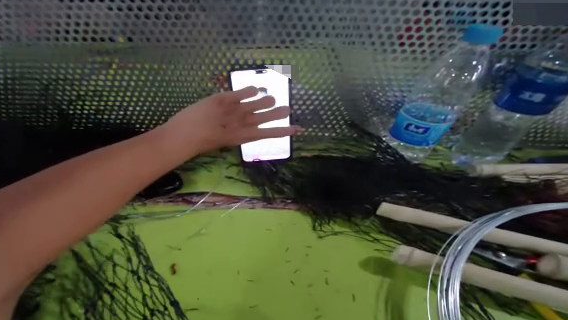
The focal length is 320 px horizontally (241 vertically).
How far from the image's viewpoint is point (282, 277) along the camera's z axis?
0.984 feet

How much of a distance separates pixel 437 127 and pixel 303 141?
0.626 ft

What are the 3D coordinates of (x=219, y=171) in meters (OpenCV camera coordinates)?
(-0.092, 0.023, 0.453)

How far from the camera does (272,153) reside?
18.69 inches

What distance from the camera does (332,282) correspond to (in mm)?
301

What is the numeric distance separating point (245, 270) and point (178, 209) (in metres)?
0.15

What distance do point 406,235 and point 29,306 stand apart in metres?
0.40

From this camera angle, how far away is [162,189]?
1.383 ft

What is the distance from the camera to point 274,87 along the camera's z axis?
428mm

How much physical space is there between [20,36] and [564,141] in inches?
66.05

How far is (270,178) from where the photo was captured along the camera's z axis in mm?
444

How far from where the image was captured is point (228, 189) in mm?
422

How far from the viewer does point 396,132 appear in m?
0.45

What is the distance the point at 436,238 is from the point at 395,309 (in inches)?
4.92

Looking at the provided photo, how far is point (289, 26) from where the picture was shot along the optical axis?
4.193 ft

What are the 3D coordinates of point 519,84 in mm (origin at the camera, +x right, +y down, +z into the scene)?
(262, -106, 419)

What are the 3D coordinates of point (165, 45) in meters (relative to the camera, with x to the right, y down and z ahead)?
(-0.463, -0.565, 1.323)
